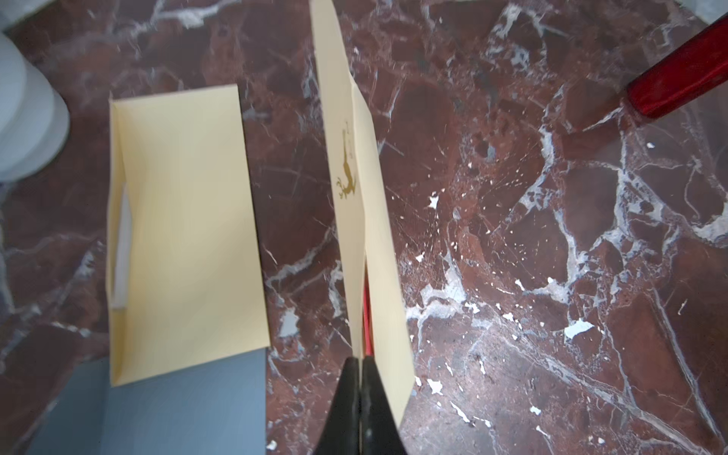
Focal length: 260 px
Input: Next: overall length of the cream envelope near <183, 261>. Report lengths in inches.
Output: I'd put the cream envelope near <183, 261> at 8.7 inches.
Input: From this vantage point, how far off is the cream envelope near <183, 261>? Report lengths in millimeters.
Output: 204 millimeters from the camera.
